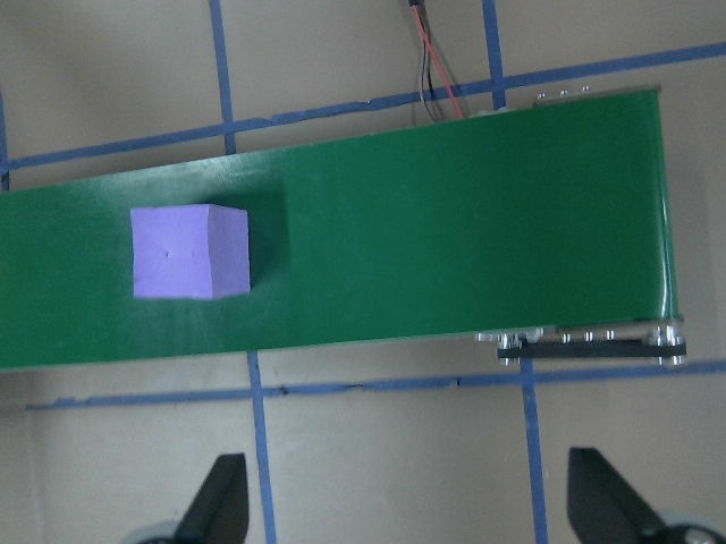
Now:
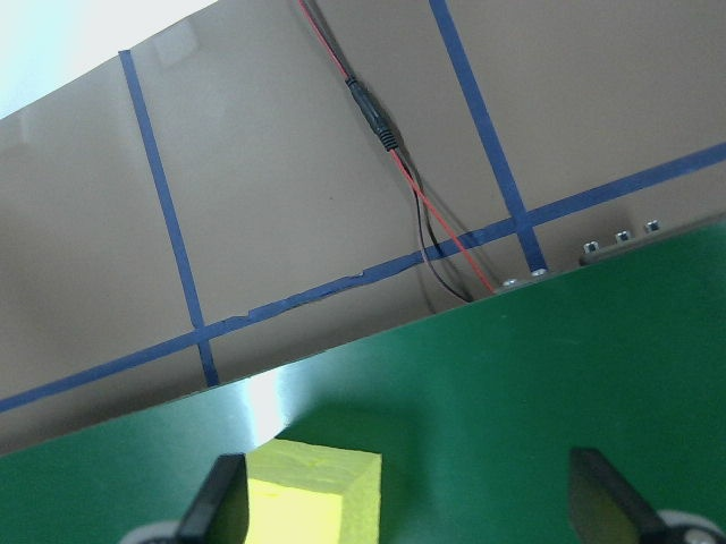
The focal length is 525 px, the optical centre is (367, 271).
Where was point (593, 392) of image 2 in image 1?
[517, 195]
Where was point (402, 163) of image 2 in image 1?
[419, 18]
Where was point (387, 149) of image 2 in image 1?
[410, 4]
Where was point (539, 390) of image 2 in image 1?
[482, 189]
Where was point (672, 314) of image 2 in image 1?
[580, 151]
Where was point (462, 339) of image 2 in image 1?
[439, 146]
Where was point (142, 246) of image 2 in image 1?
[188, 45]
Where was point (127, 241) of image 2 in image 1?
[176, 39]
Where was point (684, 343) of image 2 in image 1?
[582, 172]
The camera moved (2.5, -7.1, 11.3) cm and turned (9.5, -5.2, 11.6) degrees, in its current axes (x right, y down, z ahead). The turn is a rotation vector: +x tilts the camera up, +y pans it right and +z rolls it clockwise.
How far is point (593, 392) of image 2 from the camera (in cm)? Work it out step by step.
Match in image 1: (517, 195)
Lens distortion: small
With the camera's turn undone = (517, 195) rotated by (-9.5, 5.2, -11.6) degrees = (557, 247)
Parallax in y = 247 - 392 = -145 px
Pixels from centre = 247 - 271 = -24 px
Depth = (focal length * move down - pixels from centre * move ahead) / parallax = (525 * (-7.1) - (-24) * 11.3) / (-145) = (-3727.5 - (-271.2)) / (-145) = -3456.3 / (-145) = 23.8 cm
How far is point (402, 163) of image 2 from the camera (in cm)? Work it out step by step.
Match in image 1: (419, 18)
Lens distortion: small
With the camera's turn undone = (419, 18) rotated by (-9.5, 5.2, -11.6) degrees = (422, 107)
Parallax in y = 107 - 163 = -56 px
Pixels from centre = 107 - 271 = -164 px
Depth = (focal length * move down - pixels from centre * move ahead) / parallax = (525 * (-7.1) - (-164) * 11.3) / (-56) = (-3727.5 - (-1853.2)) / (-56) = -1874.3 / (-56) = 33.5 cm
